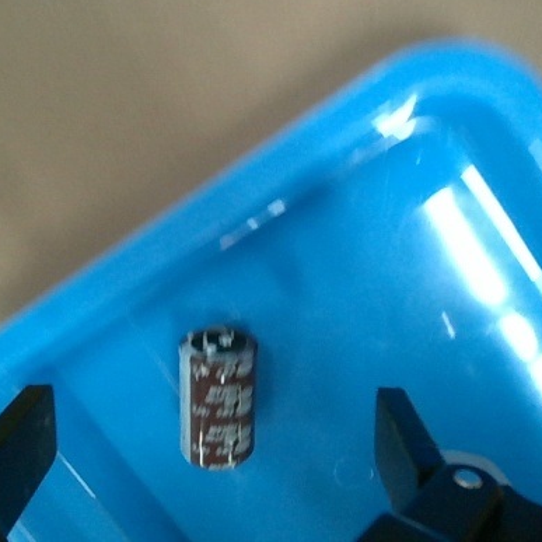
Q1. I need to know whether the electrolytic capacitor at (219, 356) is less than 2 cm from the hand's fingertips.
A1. No.

